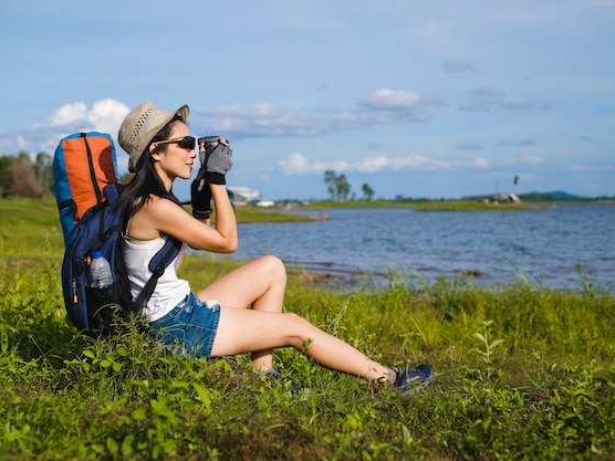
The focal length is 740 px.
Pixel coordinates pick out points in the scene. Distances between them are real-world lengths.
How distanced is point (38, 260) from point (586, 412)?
33.2 ft

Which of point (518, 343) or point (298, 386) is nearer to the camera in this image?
point (298, 386)

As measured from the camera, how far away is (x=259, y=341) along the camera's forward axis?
4352 millimetres

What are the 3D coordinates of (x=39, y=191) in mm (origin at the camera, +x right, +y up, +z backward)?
(-22619, 3265, -62468)

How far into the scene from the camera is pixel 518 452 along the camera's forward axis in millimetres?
3286

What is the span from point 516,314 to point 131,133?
193 inches

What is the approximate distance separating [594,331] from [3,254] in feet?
32.0

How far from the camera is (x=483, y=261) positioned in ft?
71.2

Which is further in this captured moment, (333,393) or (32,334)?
(32,334)

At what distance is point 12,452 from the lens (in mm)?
3013

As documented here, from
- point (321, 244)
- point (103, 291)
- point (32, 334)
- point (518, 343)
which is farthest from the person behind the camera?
point (321, 244)

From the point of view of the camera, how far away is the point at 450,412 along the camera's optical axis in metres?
3.82

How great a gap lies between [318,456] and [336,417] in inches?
18.7

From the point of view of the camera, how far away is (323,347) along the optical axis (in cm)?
439

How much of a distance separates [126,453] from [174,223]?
1467mm

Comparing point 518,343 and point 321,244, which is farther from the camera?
point 321,244

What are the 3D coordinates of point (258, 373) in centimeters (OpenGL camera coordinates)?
(-29, -85, -440)

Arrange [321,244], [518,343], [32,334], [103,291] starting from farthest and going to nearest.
[321,244], [518,343], [32,334], [103,291]

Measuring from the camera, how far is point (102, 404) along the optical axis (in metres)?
3.56

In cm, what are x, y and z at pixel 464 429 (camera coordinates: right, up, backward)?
(78, -100, -368)

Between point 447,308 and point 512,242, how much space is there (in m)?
24.9

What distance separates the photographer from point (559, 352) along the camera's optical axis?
6.88m

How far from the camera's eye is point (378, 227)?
174ft
